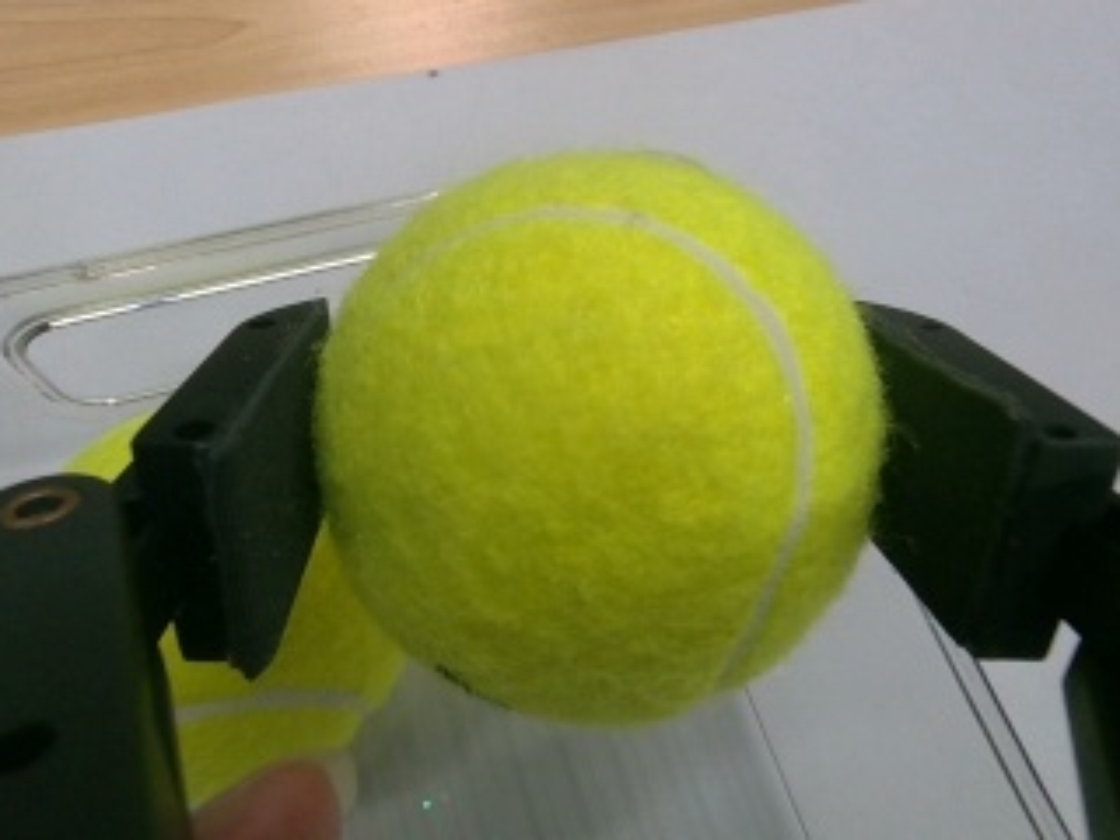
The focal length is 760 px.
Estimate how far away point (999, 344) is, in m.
0.219
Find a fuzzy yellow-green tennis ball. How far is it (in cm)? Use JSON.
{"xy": [589, 428], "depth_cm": 7.5}
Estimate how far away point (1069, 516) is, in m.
0.075
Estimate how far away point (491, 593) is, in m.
0.082
